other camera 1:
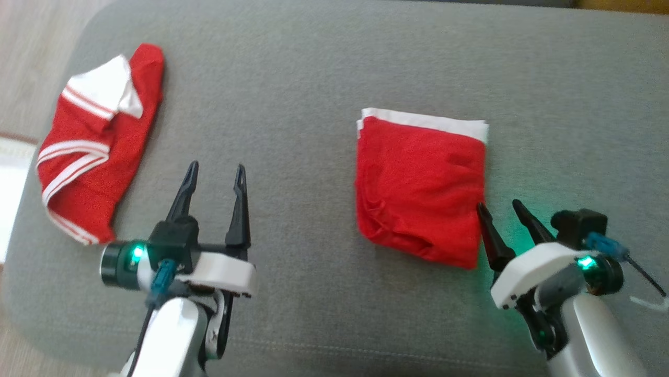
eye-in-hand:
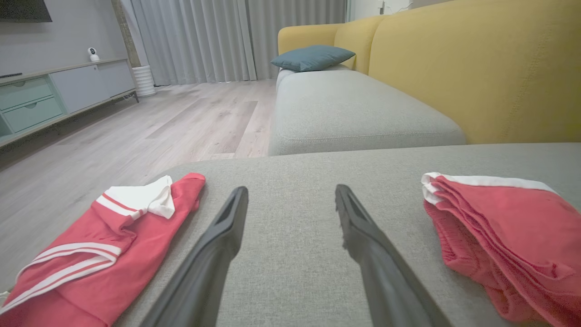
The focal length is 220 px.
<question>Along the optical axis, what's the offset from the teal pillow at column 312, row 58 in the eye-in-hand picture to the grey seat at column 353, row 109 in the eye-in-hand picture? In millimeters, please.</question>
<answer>Around -866 mm.</answer>
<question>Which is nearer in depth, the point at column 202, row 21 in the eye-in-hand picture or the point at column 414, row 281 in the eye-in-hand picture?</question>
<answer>The point at column 414, row 281 in the eye-in-hand picture.</answer>
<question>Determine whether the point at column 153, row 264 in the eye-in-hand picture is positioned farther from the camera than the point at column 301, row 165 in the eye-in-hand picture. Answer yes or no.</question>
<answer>No.</answer>
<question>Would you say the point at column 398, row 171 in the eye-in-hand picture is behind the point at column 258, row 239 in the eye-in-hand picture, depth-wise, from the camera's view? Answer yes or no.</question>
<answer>Yes.</answer>
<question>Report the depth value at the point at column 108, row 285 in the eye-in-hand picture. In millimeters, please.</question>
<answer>Around 189 mm.</answer>
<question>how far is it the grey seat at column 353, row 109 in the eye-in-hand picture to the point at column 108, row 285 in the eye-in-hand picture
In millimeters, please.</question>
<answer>Around 686 mm.</answer>
